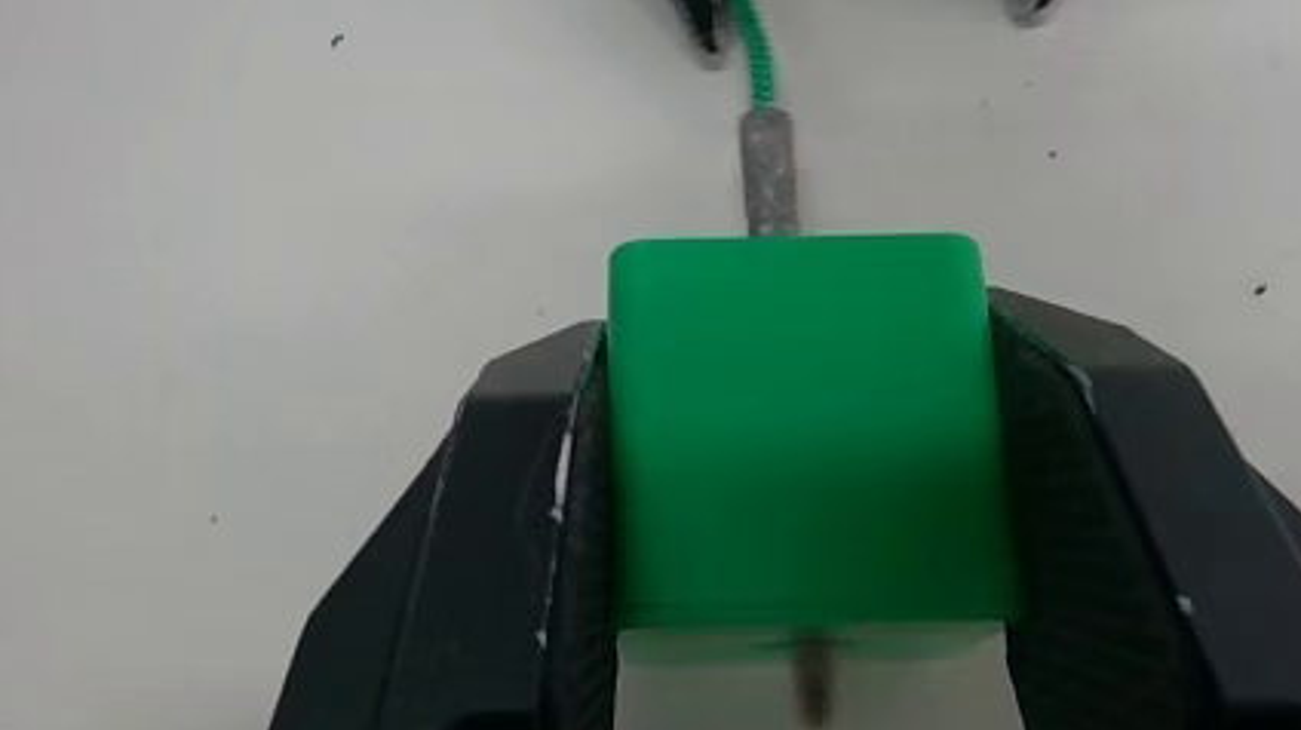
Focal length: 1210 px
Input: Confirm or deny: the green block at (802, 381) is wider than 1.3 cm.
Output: Yes
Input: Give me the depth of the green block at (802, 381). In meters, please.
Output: ~0.084 m
